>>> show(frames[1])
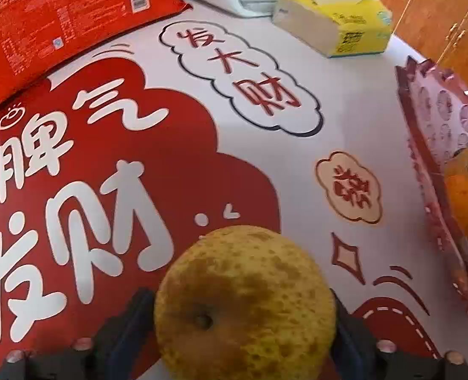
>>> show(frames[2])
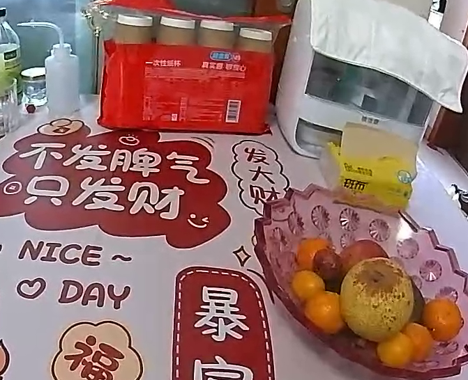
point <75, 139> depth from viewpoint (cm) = 66.2
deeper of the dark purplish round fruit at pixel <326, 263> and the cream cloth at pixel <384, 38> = cream cloth
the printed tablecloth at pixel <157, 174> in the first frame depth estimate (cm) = 15.3
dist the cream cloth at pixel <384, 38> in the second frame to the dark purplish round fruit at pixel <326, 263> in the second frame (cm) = 39.9
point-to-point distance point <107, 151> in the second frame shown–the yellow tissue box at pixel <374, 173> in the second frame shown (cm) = 40.9
